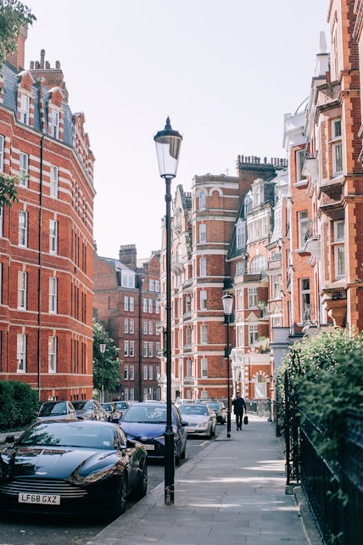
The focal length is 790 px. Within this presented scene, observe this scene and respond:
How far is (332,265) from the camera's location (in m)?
25.4

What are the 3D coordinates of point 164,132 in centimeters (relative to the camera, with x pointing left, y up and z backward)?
(26, 223, -1259)

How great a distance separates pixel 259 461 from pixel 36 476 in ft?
35.9

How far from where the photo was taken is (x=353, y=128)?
23224mm

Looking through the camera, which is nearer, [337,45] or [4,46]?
[4,46]

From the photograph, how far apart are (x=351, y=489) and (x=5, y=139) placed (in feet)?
122

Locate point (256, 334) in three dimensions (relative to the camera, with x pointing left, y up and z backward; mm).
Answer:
(-6492, -5317, -68611)

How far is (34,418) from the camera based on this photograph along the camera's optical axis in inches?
1443

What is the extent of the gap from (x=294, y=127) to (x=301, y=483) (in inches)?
1221

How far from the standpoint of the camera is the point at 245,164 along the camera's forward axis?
249ft

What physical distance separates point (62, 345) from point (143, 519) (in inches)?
1462

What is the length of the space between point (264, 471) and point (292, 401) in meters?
4.90

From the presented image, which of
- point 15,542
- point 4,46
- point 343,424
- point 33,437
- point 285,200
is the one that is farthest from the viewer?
point 285,200

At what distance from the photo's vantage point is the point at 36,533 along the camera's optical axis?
9762mm

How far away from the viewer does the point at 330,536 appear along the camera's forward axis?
23.5ft

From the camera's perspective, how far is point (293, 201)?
40.9 metres

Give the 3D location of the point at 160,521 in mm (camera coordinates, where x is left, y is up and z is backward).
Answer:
(267, -3203, -10212)

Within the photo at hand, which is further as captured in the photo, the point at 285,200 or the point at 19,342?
the point at 285,200

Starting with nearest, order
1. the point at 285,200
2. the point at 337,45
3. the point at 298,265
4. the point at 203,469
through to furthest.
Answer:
the point at 203,469
the point at 337,45
the point at 298,265
the point at 285,200

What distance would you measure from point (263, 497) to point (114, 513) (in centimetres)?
309

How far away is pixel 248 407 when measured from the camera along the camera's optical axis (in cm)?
6233

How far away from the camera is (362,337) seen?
850 centimetres

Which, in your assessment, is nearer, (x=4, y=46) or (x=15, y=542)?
(x=15, y=542)
